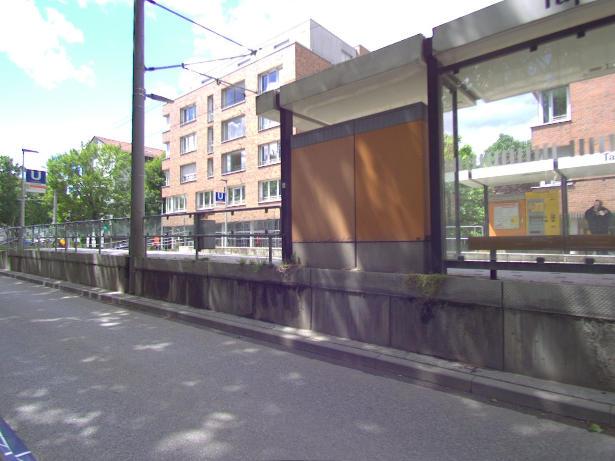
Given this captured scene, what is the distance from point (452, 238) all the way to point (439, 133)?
1114mm

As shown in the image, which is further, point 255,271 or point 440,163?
point 255,271

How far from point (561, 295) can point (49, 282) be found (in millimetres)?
12592

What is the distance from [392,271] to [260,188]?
2615 centimetres

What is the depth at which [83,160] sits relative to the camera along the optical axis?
46.6m

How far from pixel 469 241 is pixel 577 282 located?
1.01m

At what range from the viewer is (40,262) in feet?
42.7

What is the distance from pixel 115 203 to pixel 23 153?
148 ft

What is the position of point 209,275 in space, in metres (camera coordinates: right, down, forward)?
(-1.73, 0.77, 6.73)

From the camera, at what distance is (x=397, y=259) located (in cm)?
453

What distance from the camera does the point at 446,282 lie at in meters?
4.04

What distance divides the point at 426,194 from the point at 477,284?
3.58 feet

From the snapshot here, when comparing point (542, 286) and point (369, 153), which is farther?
point (369, 153)

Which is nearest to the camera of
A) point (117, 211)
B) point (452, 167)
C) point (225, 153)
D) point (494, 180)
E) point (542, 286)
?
point (542, 286)

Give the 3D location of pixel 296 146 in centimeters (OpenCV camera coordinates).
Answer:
(-17, -119, 559)

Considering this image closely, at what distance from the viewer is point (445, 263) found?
416cm

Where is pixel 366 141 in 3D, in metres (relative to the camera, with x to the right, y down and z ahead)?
(0.74, -1.08, 4.86)

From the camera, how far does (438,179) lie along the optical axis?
4.18 meters

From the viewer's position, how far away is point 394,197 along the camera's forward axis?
4.56 meters

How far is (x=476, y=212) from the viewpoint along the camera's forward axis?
401cm

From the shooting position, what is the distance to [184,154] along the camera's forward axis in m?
36.5

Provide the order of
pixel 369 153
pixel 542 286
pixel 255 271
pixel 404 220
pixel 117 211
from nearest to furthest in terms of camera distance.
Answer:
pixel 542 286 → pixel 404 220 → pixel 369 153 → pixel 255 271 → pixel 117 211

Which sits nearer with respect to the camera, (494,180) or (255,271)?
(494,180)
